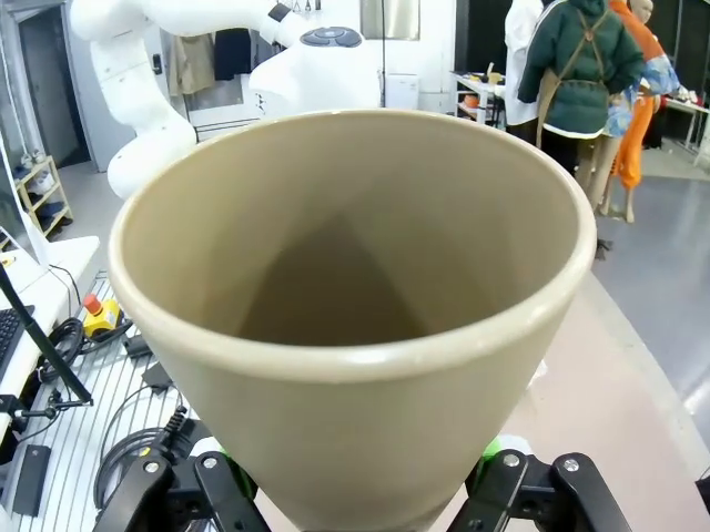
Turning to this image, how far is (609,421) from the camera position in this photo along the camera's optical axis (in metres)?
0.450

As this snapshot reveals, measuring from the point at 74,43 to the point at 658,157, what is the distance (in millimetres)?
6174

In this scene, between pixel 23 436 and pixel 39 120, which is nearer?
pixel 23 436

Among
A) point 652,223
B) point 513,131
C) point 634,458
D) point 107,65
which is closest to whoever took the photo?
point 634,458

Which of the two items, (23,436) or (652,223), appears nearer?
(23,436)

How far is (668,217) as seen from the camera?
2502mm

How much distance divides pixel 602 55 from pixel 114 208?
11.042ft

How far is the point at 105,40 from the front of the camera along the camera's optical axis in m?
0.506

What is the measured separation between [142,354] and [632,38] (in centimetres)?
219.9

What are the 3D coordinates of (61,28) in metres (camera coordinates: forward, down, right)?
(2.731, -2.607, -3.044)

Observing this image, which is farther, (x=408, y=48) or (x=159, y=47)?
(x=408, y=48)

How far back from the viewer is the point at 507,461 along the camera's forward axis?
9.2cm

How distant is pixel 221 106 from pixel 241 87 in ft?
0.924

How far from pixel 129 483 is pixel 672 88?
7.586ft

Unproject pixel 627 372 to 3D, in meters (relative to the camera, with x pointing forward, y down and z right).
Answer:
(0.509, 0.142, 0.415)

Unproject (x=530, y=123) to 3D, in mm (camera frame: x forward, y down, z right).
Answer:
(1926, -848, 943)

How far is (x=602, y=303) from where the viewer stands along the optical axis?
182.5 cm

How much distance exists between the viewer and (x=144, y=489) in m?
0.078

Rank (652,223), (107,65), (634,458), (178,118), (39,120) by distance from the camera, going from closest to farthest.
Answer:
(634,458) < (107,65) < (178,118) < (652,223) < (39,120)

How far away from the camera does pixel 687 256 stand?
2.119 m

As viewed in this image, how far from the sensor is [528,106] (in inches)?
72.58

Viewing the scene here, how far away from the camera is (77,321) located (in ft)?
2.461

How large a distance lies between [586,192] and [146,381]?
2.303 m
